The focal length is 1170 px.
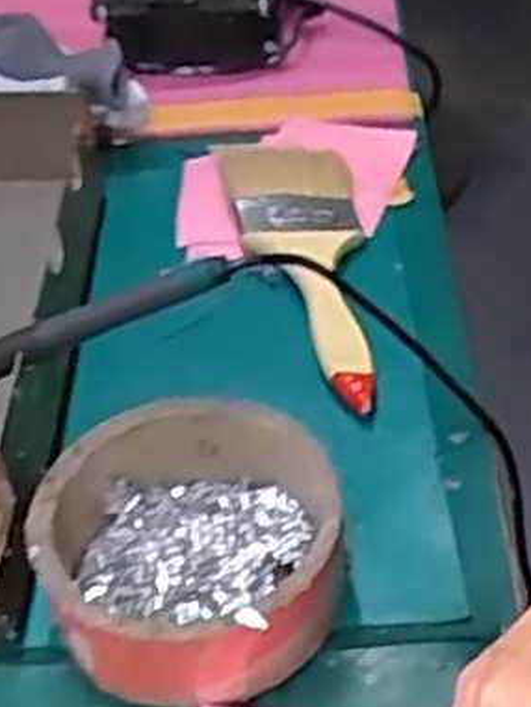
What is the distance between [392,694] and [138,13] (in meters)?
0.495

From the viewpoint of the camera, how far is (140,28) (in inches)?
30.49

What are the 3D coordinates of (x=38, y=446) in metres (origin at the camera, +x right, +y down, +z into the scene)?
(-0.105, 0.043, 0.549)

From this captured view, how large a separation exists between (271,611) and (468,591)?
0.099m

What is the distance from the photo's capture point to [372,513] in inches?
20.80

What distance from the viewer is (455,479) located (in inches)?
21.15

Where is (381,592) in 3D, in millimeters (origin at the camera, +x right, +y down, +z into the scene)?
(50, 102, 493)

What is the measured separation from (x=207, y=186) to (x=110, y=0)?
0.570 ft

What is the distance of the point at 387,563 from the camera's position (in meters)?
0.506

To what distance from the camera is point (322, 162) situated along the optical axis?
0.707m

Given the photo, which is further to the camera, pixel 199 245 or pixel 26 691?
pixel 199 245

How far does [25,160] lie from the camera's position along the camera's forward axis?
69.7cm

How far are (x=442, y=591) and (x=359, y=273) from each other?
211 mm

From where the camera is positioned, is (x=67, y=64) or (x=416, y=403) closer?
(x=416, y=403)

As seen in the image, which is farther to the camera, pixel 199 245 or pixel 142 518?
pixel 199 245

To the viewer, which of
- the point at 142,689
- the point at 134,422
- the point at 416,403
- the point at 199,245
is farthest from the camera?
the point at 199,245

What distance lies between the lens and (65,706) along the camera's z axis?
1.537ft

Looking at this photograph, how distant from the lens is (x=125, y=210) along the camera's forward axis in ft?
2.411

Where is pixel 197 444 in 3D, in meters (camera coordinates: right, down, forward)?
(-0.030, 0.041, 0.523)

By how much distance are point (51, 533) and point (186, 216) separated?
260 millimetres

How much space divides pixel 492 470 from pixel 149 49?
38.3cm

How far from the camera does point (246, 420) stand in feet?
1.672

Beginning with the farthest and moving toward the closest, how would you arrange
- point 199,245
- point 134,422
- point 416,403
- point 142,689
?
point 199,245
point 416,403
point 134,422
point 142,689
